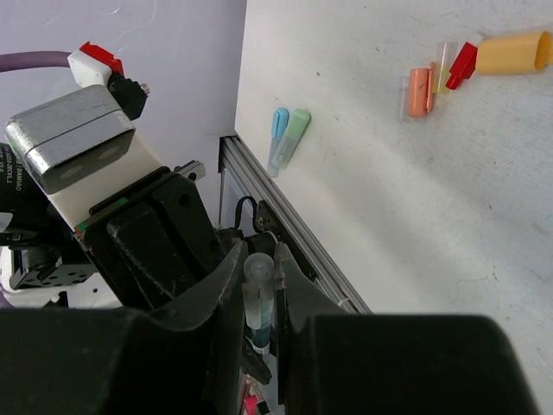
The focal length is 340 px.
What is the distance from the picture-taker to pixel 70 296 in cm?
46.3

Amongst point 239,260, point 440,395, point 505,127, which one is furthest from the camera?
point 505,127

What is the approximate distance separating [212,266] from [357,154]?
10.14 inches

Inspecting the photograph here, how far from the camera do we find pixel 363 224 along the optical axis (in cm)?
40.6

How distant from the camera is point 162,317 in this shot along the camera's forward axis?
0.233 feet

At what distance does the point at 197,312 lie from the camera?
75 millimetres

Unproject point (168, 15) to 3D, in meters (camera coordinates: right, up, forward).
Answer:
(-0.186, 0.341, 0.579)

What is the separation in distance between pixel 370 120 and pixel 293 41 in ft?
0.635

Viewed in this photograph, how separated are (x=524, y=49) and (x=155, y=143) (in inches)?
25.76

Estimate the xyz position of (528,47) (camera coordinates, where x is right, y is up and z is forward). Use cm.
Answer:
(15.7, 10.4, 21.0)

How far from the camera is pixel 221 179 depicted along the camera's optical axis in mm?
859

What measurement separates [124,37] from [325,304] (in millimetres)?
645

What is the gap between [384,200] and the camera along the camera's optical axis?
36.7 centimetres

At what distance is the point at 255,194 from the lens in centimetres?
68.9

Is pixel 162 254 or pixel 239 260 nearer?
pixel 239 260

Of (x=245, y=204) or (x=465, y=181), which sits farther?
(x=245, y=204)

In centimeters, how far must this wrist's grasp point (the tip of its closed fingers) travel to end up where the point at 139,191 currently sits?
7.9

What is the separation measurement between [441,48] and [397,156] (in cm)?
10.3

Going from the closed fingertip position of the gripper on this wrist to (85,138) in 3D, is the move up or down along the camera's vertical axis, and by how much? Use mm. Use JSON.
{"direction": "up", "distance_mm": 46}

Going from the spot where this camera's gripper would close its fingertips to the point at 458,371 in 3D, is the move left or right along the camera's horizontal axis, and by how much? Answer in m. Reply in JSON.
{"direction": "right", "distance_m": 0.023}

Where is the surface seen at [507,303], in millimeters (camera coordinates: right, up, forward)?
(183, -72, 266)

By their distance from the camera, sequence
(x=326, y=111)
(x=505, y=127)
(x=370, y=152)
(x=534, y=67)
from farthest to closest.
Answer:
(x=326, y=111), (x=370, y=152), (x=505, y=127), (x=534, y=67)

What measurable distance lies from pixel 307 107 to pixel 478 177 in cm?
26.1

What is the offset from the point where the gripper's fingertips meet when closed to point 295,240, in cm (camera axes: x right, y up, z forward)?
(3.7, -3.0, 41.8)

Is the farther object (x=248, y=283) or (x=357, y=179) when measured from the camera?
(x=357, y=179)

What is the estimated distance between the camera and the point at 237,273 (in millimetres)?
108

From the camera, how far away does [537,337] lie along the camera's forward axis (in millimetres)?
250
